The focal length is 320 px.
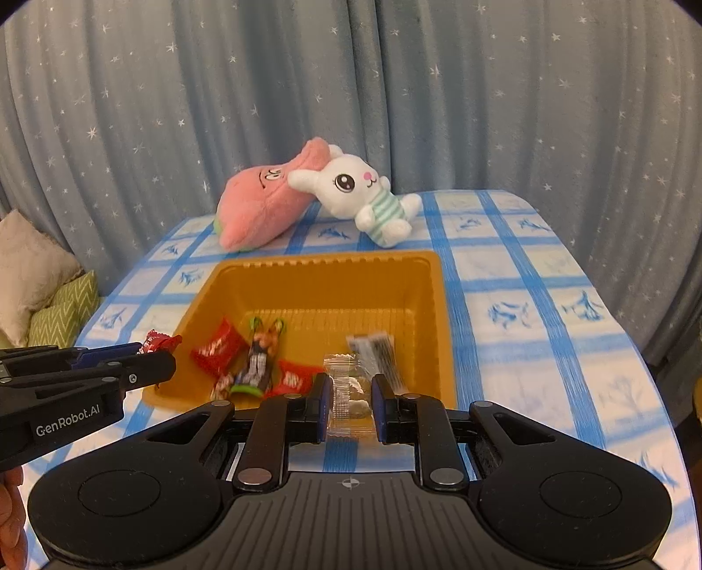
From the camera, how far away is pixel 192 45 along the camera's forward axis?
0.497 metres

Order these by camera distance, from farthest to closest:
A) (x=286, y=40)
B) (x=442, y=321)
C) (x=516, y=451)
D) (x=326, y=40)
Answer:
(x=286, y=40)
(x=326, y=40)
(x=442, y=321)
(x=516, y=451)

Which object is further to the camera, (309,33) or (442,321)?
(309,33)

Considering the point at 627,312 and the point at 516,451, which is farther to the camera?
the point at 627,312

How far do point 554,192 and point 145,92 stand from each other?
1.017 meters

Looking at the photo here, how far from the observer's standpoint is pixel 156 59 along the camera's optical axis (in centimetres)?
49.4

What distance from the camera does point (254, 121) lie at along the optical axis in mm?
640

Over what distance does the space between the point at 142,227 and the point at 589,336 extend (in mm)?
1064

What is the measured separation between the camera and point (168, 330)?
413 mm

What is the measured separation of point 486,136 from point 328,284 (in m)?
0.534

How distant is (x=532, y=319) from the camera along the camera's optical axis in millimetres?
339

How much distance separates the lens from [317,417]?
0.090 metres

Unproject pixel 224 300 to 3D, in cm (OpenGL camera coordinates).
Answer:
(-15.3, 0.4, -38.2)

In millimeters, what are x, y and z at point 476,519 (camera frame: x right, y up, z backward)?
(22, -37, -44)

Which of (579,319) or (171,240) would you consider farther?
(171,240)

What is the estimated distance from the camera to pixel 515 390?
0.280 m

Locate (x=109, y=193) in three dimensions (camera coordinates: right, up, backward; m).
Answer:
(-0.689, 0.315, -0.713)

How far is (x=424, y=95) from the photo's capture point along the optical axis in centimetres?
53.9

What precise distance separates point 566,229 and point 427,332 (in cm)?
65.5

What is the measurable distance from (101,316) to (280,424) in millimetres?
573

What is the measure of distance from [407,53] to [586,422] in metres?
0.669

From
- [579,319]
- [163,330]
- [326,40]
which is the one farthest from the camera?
[326,40]

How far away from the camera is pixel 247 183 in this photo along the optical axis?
488 mm
